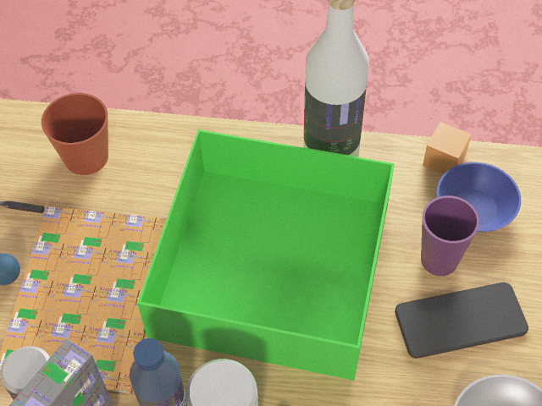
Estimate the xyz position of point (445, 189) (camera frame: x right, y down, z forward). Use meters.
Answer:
(0.228, -0.018, 1.192)

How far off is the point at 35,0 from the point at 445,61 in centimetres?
119.9

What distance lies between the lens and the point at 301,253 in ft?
3.80

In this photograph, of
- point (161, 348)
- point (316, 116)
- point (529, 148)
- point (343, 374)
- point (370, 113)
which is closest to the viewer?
point (161, 348)

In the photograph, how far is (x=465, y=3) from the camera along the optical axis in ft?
8.67

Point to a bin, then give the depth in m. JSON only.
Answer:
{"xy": [269, 254], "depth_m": 1.157}

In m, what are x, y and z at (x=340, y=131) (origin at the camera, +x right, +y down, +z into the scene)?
(0.087, -0.090, 1.146)

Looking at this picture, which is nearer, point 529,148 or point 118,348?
point 118,348

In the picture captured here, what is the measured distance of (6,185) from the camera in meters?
1.23

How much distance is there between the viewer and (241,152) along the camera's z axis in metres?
1.18

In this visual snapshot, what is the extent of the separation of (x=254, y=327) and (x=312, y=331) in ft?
0.38

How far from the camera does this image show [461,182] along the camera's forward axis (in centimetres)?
120.5

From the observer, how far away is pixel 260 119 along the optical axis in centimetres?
241.4

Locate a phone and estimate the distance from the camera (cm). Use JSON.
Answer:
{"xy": [461, 320], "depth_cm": 109.7}

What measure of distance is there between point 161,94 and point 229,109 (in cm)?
19.3

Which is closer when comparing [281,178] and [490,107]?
[281,178]

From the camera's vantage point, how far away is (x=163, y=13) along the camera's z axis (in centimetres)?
263.7

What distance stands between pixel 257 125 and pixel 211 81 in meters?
1.24

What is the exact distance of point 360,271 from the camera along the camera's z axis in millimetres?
1142
